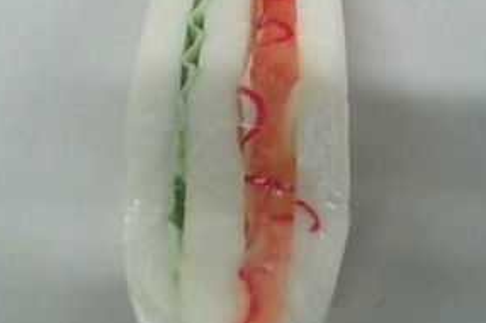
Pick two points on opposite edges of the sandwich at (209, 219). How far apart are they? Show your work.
Real size ≈ 4.7 cm
Edge pixels: (123, 219), (349, 219)
Size in pixels = 349 − 123 = 226 px
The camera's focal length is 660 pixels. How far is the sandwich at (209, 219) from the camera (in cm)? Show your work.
Depth = focal length × real size / size in pixels = 660 × 4.7 / 226 = 13.7 cm
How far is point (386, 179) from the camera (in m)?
0.223
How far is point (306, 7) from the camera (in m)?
0.160
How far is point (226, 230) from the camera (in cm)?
13.1
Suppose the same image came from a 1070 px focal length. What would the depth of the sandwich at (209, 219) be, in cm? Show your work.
Depth = focal length × real size / size in pixels = 1070 × 4.7 / 226 = 22.3 cm
